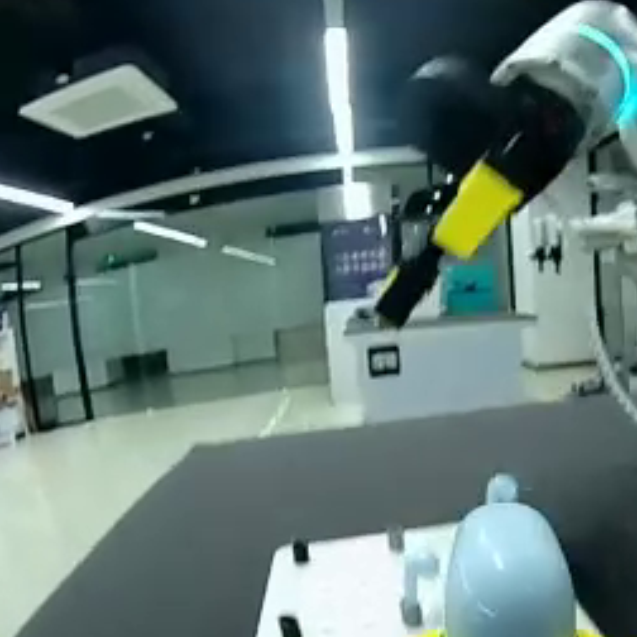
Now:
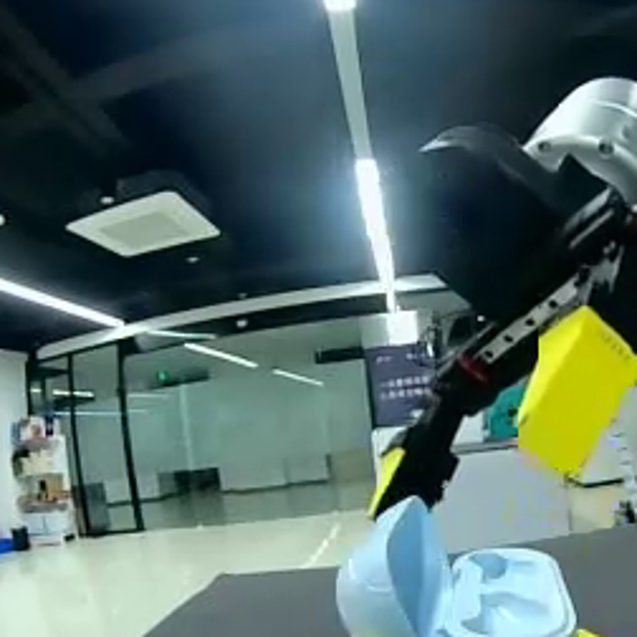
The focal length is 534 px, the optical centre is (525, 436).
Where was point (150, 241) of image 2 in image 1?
[104, 119]
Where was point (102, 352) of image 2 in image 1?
[50, 240]
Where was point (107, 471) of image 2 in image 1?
[56, 362]
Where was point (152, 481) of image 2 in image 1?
[101, 368]
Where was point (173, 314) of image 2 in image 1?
[123, 194]
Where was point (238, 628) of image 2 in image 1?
[229, 494]
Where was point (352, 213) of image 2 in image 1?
[317, 85]
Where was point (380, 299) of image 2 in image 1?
[338, 173]
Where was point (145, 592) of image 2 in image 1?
[97, 481]
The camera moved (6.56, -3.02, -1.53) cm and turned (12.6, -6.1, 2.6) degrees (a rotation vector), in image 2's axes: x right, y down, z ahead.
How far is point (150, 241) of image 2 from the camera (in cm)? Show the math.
Same point in image 1: (104, 119)
Lens distortion: too large to triangulate
Depth by eye: about 314.6 cm
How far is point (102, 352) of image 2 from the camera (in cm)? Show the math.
Same point in image 1: (50, 240)
Lens distortion: too large to triangulate
Depth by eye: about 438.1 cm
